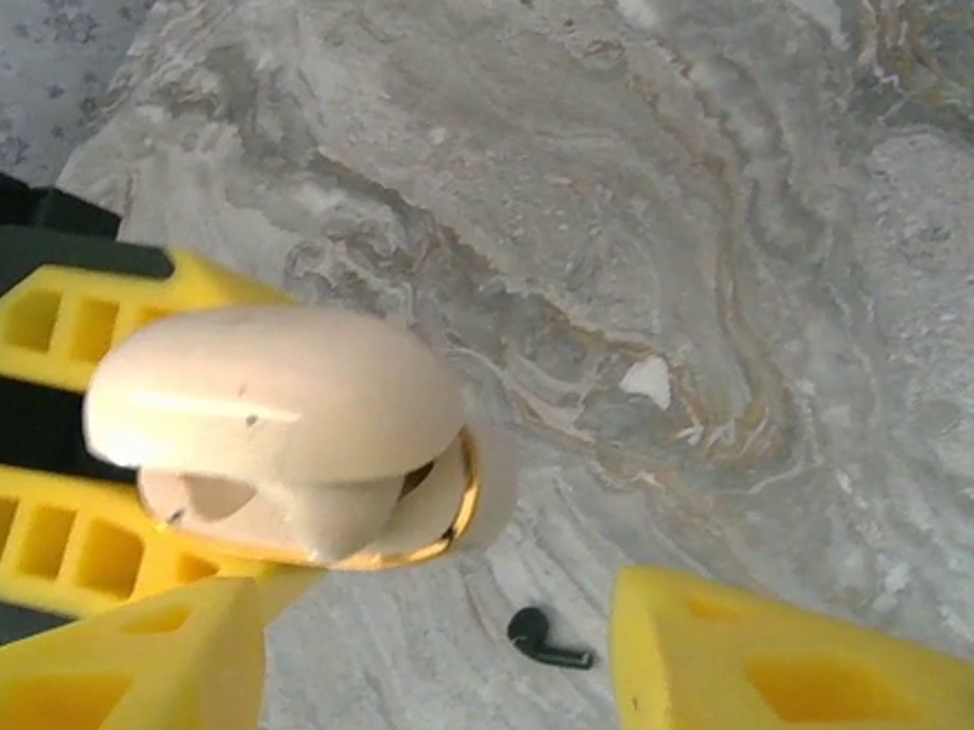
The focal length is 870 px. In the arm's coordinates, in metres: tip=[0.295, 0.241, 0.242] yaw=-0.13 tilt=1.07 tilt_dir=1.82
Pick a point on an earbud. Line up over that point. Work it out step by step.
Earbud: pixel (529, 626)
Going straight down, the gripper lands at: (866, 701)
Gap right in the image ≈ -0.109 m
Gap up in the image ≈ 0.031 m
Image right, in the arm's axes = (cos(yaw), sin(yaw)) = (cos(-0.13), sin(-0.13)) = (0.992, -0.130)
Image up, in the arm's axes = (-sin(yaw), cos(yaw)) = (0.130, 0.992)
Move = gap right × image right + gap up × image up = -0.109 × (0.992, -0.130) + 0.031 × (0.130, 0.992) = (-0.104, 0.045) m
New position = tip + move = (0.295, 0.241) + (-0.104, 0.045) = (0.191, 0.286) m
Length of the move = √((-0.104)² + 0.045²) = 0.113 m
Lined up to begin with (within 0.02 m)? 0.113 ≥ 0.02, so no
